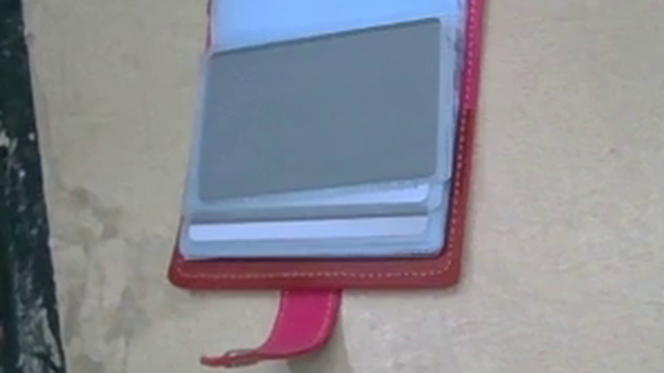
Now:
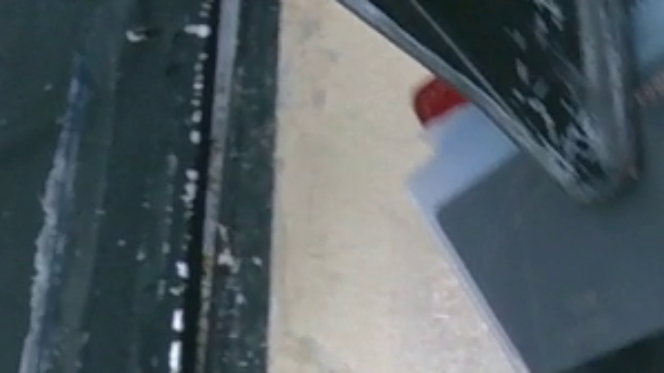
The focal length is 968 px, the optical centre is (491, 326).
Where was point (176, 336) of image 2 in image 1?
out of view
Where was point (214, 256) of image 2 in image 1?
out of view
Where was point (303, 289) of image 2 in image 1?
[68, 146]
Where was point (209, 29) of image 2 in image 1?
out of view
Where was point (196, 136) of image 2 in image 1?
out of view
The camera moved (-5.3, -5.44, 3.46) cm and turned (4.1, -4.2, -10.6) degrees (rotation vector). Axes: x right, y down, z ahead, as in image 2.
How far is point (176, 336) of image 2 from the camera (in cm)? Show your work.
Match in image 1: out of view, so can't triangulate
Estimated depth ≈ 34.9 cm
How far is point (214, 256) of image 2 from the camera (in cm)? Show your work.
Match in image 1: out of view, so can't triangulate
Estimated depth ≈ 36.1 cm
